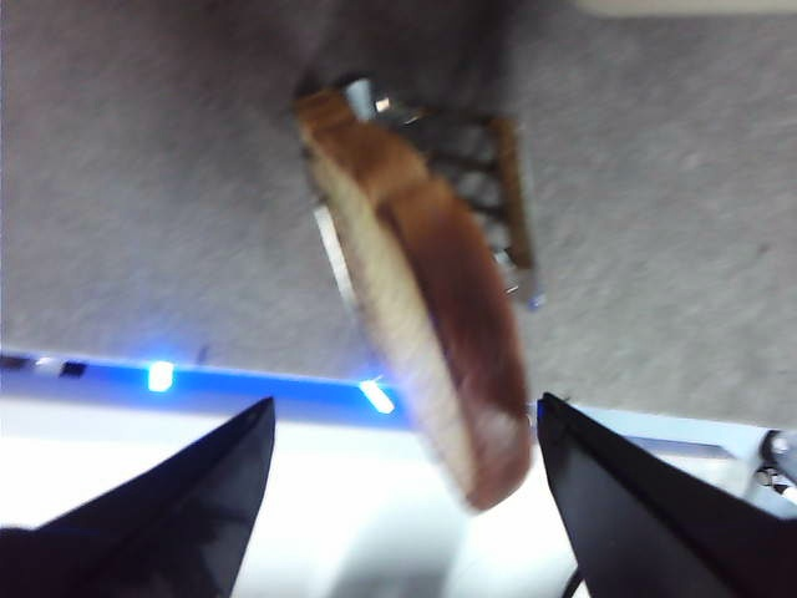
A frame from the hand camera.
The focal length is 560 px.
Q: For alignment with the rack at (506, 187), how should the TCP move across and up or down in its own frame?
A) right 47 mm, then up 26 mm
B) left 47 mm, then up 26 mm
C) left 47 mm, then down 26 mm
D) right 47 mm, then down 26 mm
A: A)
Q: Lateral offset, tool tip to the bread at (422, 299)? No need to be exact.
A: right 3 mm
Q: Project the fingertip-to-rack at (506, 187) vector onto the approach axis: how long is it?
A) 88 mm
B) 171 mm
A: B)
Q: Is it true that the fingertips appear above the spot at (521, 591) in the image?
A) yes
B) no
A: A)
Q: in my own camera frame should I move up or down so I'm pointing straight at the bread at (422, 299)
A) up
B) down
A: A)
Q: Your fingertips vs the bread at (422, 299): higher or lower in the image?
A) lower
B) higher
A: A)
